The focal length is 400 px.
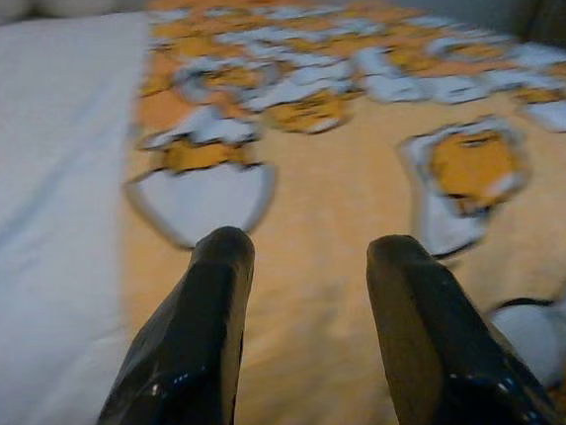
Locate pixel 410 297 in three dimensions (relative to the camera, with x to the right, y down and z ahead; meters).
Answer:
(0.023, 0.015, 0.072)

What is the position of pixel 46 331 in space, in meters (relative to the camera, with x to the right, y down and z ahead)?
(-0.167, 0.084, 0.277)

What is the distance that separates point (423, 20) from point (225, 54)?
554 millimetres

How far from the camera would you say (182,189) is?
368mm

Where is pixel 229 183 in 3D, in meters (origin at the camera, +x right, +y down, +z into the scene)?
(-0.050, -0.027, 0.373)

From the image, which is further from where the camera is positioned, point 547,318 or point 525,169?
point 525,169

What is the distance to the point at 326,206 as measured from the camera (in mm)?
350

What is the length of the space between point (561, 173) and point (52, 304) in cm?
48.5

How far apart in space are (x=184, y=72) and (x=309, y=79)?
0.200 metres

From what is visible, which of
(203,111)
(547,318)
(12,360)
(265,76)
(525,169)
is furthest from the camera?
(265,76)

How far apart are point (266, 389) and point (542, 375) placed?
0.239m

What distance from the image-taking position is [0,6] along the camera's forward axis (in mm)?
924

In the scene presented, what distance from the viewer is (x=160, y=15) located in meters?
0.991

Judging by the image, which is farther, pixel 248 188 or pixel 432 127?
pixel 432 127

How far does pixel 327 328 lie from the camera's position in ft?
0.937

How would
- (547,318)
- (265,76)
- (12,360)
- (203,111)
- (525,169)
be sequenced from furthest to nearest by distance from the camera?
(265,76) > (203,111) > (525,169) > (547,318) > (12,360)

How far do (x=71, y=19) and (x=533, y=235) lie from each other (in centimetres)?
108.9

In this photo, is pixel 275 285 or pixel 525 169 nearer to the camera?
pixel 275 285

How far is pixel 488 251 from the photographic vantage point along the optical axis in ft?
1.060

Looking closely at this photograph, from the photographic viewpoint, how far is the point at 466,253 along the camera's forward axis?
0.320 metres

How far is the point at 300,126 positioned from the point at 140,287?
0.268m

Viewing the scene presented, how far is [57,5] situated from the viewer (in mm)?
1009

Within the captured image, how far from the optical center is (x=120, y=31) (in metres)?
0.876
